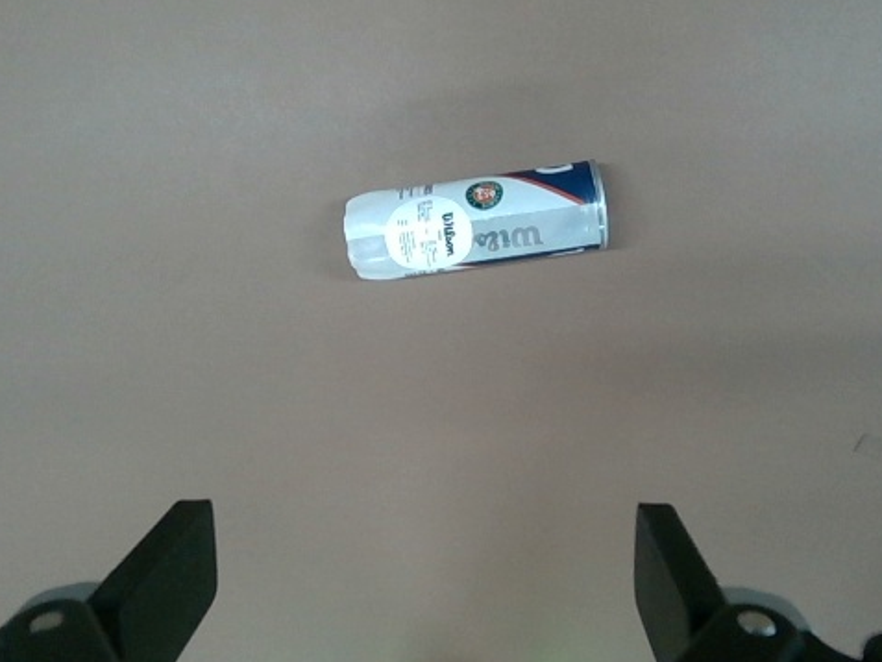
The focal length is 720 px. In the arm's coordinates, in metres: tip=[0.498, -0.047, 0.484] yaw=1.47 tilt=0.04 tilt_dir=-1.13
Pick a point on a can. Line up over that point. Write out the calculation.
Can: pixel (540, 211)
Going straight down, the gripper lands at: (479, 283)
Gap right in the image ≈ 0.051 m
Gap up in the image ≈ 0.064 m
Image right, in the arm's axes = (cos(yaw), sin(yaw)) = (cos(1.47), sin(1.47)) = (0.101, 0.995)
Image up, in the arm's axes = (-sin(yaw), cos(yaw)) = (-0.995, 0.101)
Move = gap right × image right + gap up × image up = 0.051 × (0.101, 0.995) + 0.064 × (-0.995, 0.101) = (-0.059, 0.057) m
Target = tip + move = (0.498, -0.047) + (-0.059, 0.057) = (0.439, 0.010) m
Distance to move = √((-0.059)² + 0.057²) = 0.082 m
Lined up before the move (within 0.02 m)? 0.082 ≥ 0.02, so no
